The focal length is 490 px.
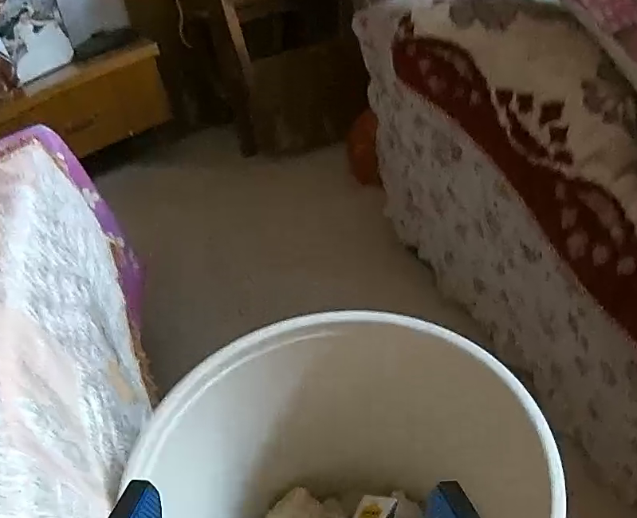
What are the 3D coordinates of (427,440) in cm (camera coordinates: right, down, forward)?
(9.0, 14.3, 37.1)

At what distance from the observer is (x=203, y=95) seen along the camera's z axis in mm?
1650

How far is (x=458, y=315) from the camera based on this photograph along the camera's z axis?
829 mm

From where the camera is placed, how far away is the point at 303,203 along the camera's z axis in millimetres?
1191

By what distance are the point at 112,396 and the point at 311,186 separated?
0.904m

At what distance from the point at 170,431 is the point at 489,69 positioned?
0.484 m

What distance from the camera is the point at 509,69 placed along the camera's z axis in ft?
1.589

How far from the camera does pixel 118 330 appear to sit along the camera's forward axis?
578 millimetres

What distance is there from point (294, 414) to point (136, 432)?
0.153 meters

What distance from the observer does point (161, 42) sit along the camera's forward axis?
5.016 ft

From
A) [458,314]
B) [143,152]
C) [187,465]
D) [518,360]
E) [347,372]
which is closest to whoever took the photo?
[187,465]

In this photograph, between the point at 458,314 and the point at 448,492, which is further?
the point at 458,314

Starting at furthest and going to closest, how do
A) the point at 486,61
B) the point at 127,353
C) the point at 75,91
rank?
the point at 75,91
the point at 127,353
the point at 486,61

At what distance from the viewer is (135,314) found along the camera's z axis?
0.695 m

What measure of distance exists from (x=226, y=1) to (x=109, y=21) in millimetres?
555

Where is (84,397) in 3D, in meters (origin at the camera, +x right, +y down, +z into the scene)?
(-0.176, 0.098, 0.329)

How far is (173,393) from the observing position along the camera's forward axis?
0.311 m

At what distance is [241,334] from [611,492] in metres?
0.667

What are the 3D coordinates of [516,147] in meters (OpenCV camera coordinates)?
(0.209, -0.126, 0.489)

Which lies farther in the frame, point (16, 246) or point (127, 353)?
point (127, 353)

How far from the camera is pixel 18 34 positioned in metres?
1.289

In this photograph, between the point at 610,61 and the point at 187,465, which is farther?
the point at 610,61

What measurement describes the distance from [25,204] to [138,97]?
1.029 metres
